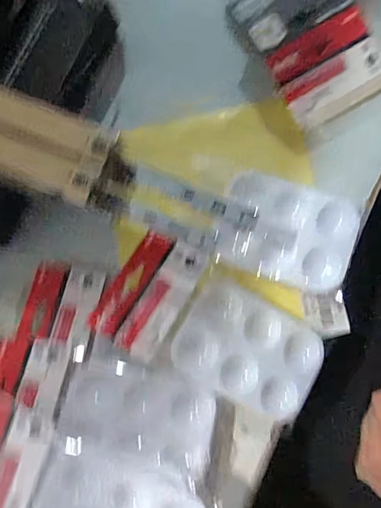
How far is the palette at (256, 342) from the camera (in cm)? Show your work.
Edges: (185, 317), (312, 386)
Physical size ≈ 12.6 cm
Apparent size = √((312 − 185)² + (386 − 317)²) = 145 px
Focal length ≈ 440 px
Distance = focal length × physical size / apparent size = 440 × 12.6 / 145 = 38.2 cm
